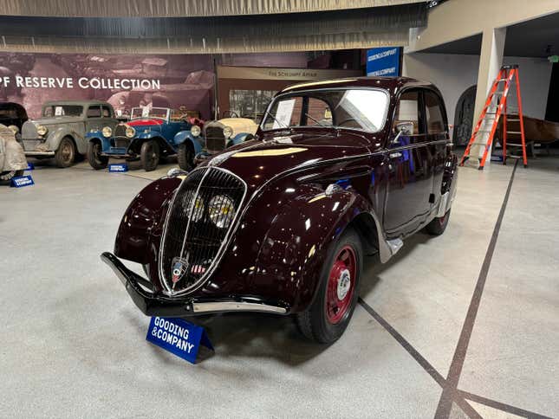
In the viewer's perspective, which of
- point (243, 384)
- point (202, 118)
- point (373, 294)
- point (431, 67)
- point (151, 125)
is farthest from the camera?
point (202, 118)

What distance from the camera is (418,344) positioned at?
6.77ft

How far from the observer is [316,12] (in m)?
11.5

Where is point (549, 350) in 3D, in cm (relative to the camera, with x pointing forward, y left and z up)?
(200, -145, -76)

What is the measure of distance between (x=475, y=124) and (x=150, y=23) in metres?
10.4

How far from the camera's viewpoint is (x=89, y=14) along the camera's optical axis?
10.6m

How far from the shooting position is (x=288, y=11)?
10.1 m

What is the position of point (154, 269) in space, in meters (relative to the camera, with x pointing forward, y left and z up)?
(2.01, 0.67, -0.32)

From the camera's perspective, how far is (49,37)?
12.2 meters

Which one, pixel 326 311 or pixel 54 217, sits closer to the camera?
pixel 326 311

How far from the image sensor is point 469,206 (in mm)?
5055

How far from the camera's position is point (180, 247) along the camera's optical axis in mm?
1950

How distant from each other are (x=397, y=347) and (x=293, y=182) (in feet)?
3.49

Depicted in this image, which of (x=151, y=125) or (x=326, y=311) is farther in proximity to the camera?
(x=151, y=125)

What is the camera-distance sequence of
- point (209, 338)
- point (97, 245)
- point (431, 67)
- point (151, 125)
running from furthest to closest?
point (431, 67), point (151, 125), point (97, 245), point (209, 338)

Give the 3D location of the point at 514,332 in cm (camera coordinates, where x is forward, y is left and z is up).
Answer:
(216, -136, -72)

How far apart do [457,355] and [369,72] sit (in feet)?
41.2

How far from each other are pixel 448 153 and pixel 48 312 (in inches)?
143

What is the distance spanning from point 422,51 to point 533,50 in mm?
3432

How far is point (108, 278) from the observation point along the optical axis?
2887 millimetres

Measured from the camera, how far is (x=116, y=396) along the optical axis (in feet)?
5.44

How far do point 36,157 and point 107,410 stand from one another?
8.56 m

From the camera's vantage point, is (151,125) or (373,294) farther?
(151,125)
